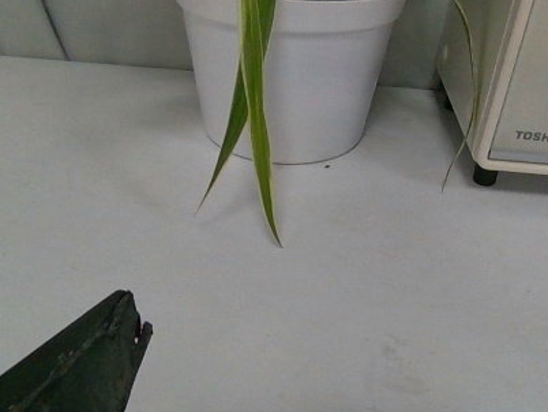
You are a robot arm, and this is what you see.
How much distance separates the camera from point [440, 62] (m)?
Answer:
0.503
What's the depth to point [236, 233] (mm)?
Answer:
349
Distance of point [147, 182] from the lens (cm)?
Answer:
39.7
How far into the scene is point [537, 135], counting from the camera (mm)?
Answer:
357
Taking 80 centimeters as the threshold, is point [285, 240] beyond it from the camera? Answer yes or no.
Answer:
no
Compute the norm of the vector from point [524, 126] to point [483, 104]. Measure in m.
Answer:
0.031
